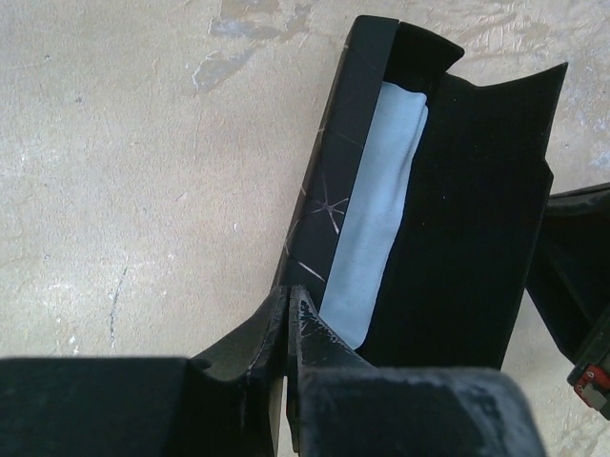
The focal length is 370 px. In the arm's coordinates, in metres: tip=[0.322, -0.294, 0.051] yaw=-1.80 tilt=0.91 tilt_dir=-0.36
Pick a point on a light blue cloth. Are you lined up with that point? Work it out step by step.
Light blue cloth: at (376, 208)
Spot straight below the gripper: (280, 286)
Gap right in the image ≈ 0.046 m
Gap up in the image ≈ 0.039 m
Image right, in the arm's axes = (cos(yaw), sin(yaw)) = (cos(-1.80), sin(-1.80)) = (-0.227, -0.974)
Image up, in the arm's axes = (-sin(yaw), cos(yaw)) = (0.974, -0.227)
Move = gap right · image right + gap up · image up = 0.046 · (-0.227, -0.974) + 0.039 · (0.974, -0.227) = (0.028, -0.054) m
Goal = tip + move = (0.322, -0.294) + (0.028, -0.054) = (0.350, -0.348) m
Length of the move = √(0.028² + (-0.054)²) = 0.061 m
Lined up (within 0.02 m)? 0.061 ≥ 0.02, so no
